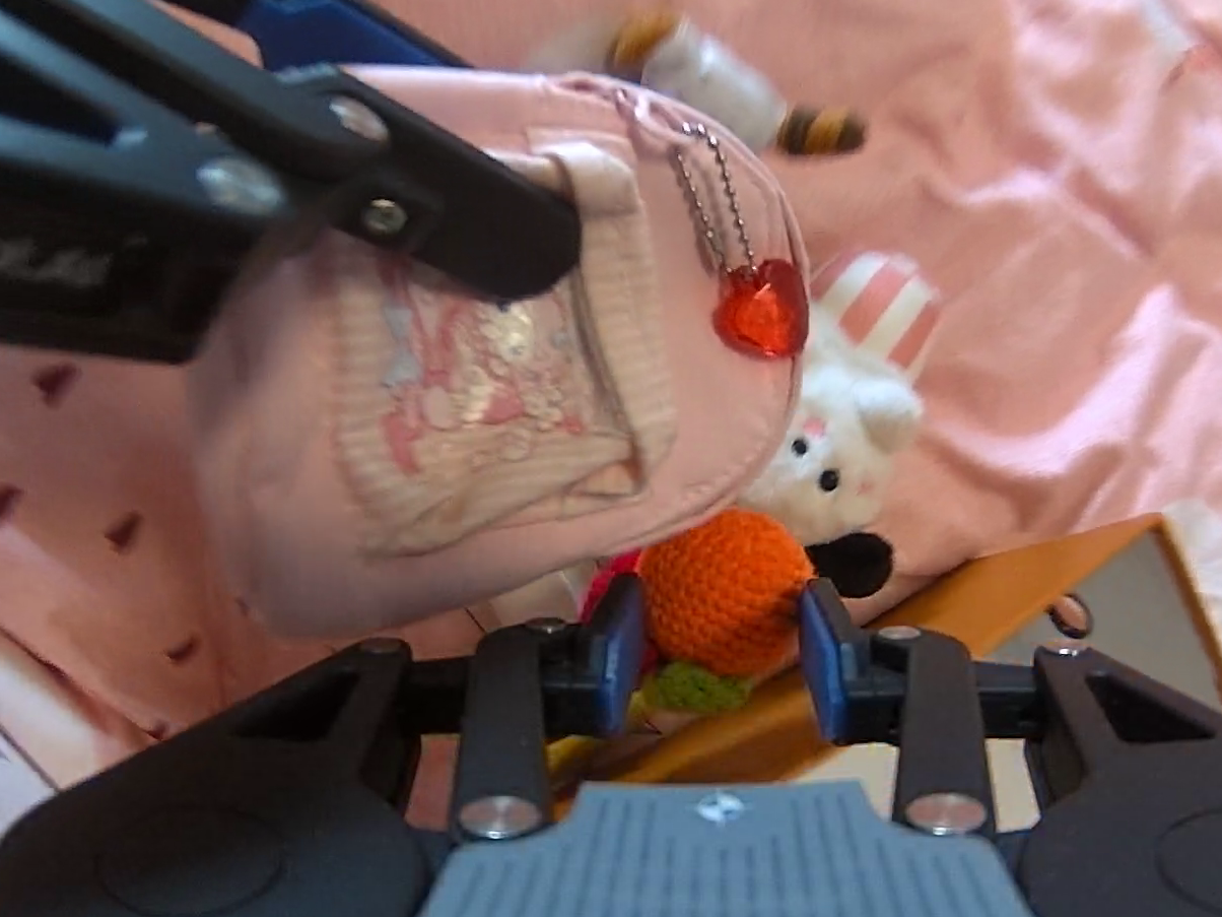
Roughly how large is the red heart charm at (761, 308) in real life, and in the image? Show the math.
Actual size ≈ 1.8 cm
Edges: (761, 262), (761, 357)
Size in pixels = 357 - 262 = 95 px
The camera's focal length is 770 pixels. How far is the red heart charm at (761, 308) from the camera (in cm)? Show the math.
Depth = focal length × actual size / size in pixels = 770 × 1.8 / 95 = 14.6 cm
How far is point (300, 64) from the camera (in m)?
0.096
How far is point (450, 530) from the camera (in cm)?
10.4
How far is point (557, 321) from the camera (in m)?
0.114
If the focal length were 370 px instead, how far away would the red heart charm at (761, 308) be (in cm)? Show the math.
Depth = focal length × actual size / size in pixels = 370 × 1.8 / 95 = 7.0 cm
